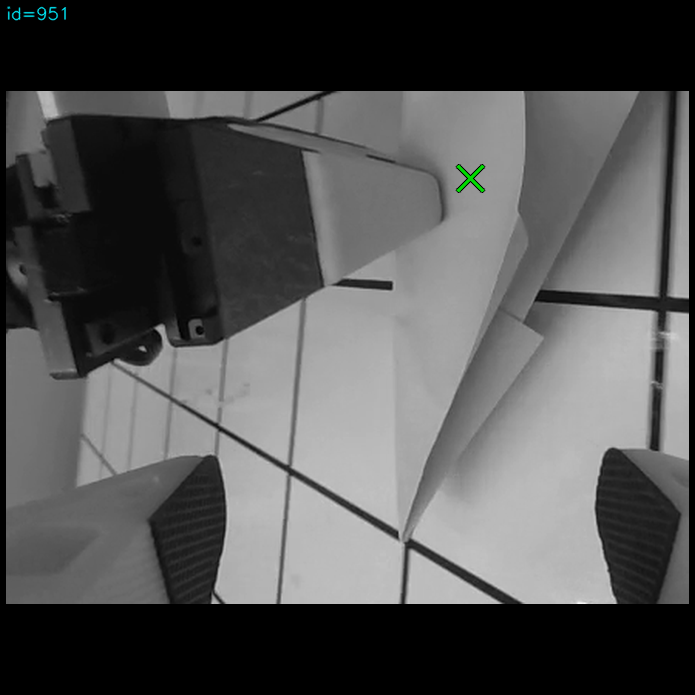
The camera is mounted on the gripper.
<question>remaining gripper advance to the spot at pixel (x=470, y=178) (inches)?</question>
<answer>3.6</answer>
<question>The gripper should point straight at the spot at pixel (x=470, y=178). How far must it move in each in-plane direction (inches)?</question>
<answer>right: 0.7, up: 0.7</answer>
